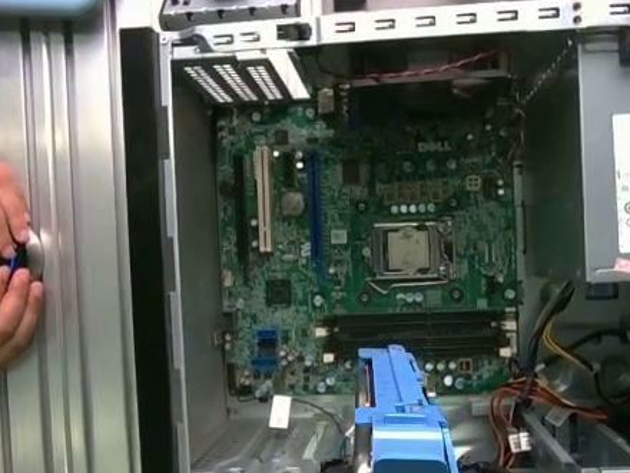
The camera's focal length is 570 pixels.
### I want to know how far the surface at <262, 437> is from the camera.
41.8 cm

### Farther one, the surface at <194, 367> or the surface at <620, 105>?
the surface at <194, 367>

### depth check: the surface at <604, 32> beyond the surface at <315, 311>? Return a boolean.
false

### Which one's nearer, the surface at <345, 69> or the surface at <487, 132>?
the surface at <345, 69>

